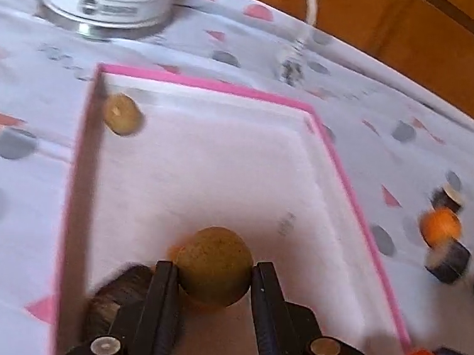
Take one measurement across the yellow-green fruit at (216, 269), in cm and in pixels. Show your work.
True span ~ 2.6 cm
Edge pixels: (197, 231), (233, 303)
Apparent span = sqrt((233 - 197)**2 + (303 - 231)**2) = 80 px
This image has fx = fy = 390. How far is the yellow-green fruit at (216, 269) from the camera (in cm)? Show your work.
Depth = focal length * true span / apparent span = 390 * 2.6 / 80 = 12.7 cm
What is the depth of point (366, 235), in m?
0.244
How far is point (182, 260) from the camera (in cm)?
12.0
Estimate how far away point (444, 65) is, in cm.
50.0
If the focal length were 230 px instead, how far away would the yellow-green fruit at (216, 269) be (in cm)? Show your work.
Depth = focal length * true span / apparent span = 230 * 2.6 / 80 = 7.5 cm
